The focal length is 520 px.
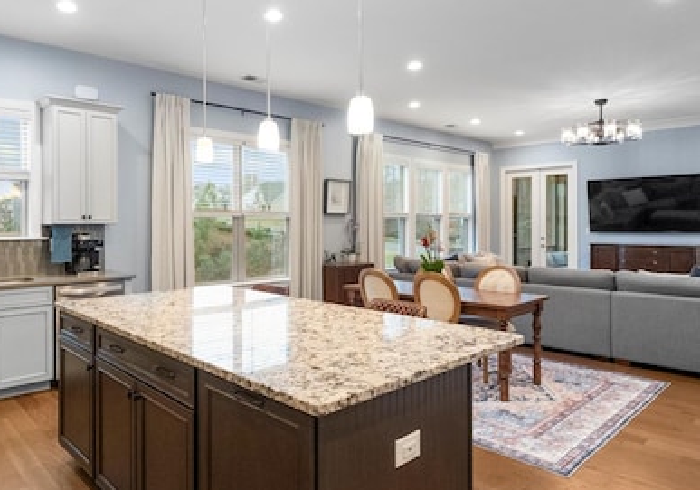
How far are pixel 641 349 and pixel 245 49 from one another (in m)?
4.38

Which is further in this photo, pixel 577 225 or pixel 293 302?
pixel 577 225

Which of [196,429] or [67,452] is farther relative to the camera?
[67,452]

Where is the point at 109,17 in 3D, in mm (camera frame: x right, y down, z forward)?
(-1818, -1725, 3632)

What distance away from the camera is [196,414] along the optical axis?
5.62ft

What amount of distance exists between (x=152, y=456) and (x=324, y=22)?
3343 millimetres

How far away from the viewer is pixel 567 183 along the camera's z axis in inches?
383

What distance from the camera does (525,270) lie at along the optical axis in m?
5.68

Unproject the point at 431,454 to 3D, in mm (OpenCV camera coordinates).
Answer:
(247, 675, 1771)

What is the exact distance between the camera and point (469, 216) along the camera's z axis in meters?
9.78

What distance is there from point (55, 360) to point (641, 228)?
8.49 meters

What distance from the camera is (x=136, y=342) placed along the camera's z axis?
200cm

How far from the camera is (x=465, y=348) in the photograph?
74.1 inches

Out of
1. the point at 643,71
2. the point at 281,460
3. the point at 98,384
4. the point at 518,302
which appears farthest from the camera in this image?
the point at 643,71

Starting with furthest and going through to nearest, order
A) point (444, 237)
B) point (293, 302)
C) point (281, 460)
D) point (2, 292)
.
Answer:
point (444, 237) → point (2, 292) → point (293, 302) → point (281, 460)

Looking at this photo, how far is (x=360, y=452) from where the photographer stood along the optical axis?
4.90 ft

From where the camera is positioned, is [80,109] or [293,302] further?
[80,109]

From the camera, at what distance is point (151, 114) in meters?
4.81

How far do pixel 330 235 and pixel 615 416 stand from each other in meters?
3.86

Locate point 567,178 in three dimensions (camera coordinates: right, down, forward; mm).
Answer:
(3652, -1181, 9714)

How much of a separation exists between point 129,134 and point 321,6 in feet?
7.20

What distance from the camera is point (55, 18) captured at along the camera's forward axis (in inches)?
142

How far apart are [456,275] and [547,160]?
4.98 m
